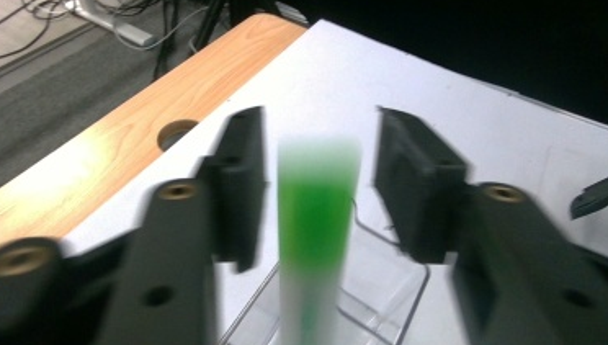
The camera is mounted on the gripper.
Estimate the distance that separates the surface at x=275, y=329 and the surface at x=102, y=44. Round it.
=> ~189 cm.
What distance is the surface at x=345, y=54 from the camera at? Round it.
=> ~44 cm.
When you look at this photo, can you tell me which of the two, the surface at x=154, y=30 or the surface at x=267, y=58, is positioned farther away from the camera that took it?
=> The surface at x=154, y=30.
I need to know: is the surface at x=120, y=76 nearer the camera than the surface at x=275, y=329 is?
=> Nope.
